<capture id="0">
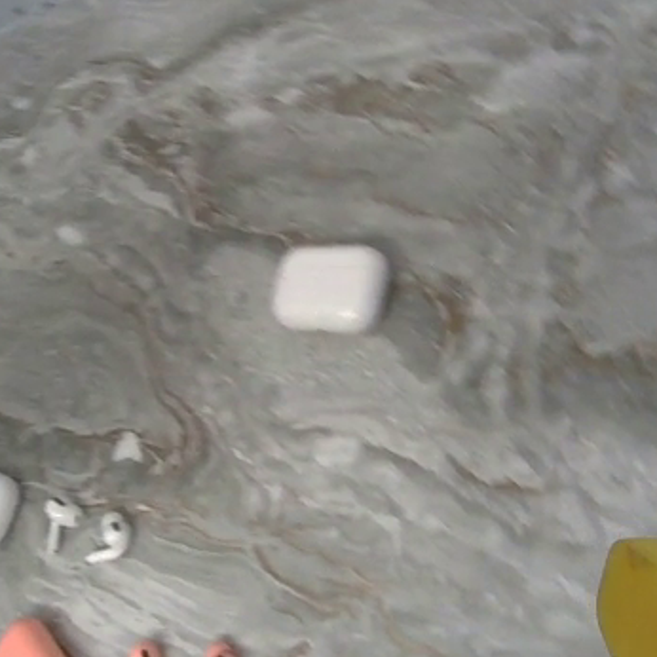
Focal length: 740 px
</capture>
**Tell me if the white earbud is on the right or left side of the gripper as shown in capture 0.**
Left

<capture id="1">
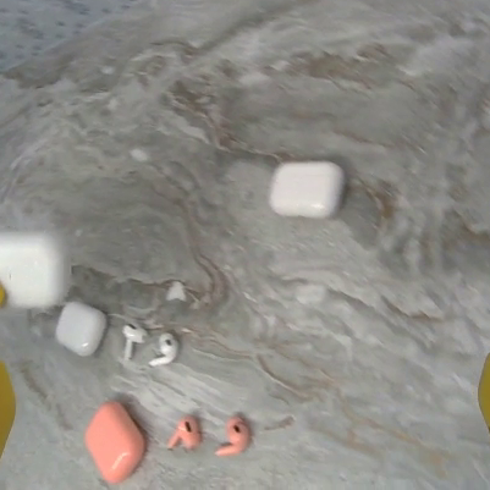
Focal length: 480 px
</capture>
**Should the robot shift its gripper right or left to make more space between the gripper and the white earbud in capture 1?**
Right

